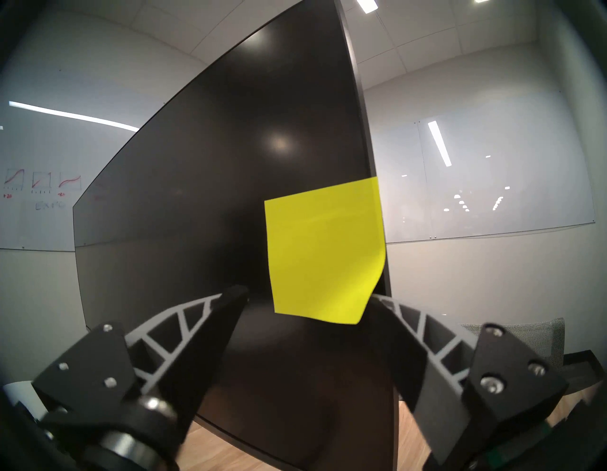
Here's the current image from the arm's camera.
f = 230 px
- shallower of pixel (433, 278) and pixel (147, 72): pixel (147, 72)
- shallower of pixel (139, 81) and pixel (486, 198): pixel (139, 81)
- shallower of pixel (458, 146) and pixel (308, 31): pixel (308, 31)
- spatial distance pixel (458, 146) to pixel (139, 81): 2.8 m
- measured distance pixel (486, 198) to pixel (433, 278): 0.9 m
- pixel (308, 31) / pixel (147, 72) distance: 2.3 m
